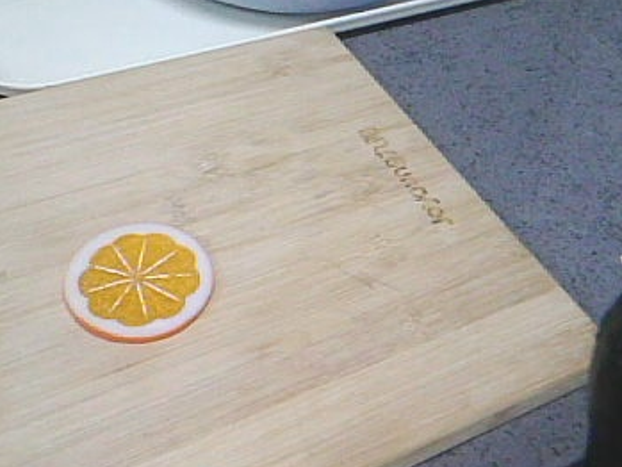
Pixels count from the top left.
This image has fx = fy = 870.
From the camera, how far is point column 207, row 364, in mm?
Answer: 324 millimetres
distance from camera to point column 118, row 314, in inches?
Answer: 13.0 inches
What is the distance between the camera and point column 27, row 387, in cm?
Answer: 31.0 centimetres
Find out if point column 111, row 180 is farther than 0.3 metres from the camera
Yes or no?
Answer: yes
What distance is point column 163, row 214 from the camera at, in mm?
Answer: 372 millimetres
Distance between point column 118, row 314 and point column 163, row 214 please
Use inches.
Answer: 2.3 inches
